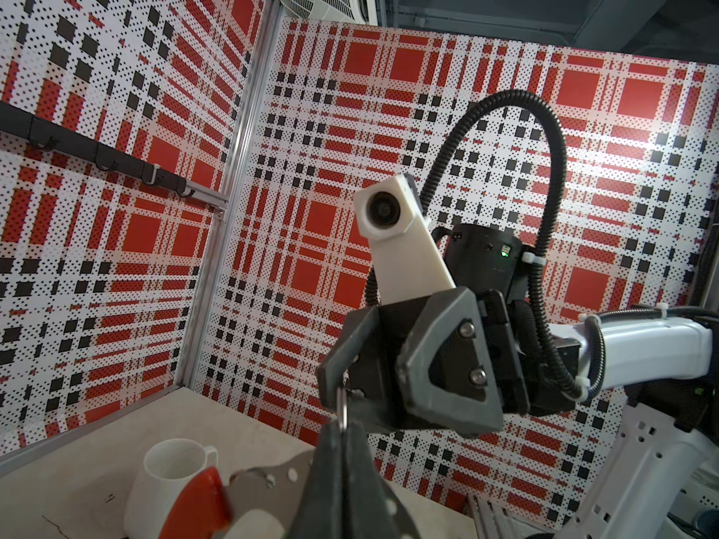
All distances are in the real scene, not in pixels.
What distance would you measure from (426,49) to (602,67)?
36.0 centimetres

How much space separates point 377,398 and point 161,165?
0.618 meters

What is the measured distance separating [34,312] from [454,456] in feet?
2.691

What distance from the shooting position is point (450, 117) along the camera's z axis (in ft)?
2.282

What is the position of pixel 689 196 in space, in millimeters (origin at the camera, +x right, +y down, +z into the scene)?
(637, -134, 627)

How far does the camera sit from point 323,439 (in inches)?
3.29

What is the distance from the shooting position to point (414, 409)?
4.26 inches

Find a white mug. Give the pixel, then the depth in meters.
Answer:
(169, 485), 0.371 meters

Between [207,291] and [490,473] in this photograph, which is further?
[207,291]

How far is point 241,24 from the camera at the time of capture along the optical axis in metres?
0.673

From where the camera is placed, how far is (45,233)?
42.1 centimetres

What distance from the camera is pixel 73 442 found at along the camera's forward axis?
0.485m

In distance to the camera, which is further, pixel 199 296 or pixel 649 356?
pixel 199 296

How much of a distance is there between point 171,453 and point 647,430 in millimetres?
608

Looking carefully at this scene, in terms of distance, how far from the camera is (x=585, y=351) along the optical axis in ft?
0.945

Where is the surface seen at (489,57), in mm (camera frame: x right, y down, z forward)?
(284, -437, 682)

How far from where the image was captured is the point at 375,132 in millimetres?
723

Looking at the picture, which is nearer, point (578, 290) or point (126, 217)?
point (126, 217)
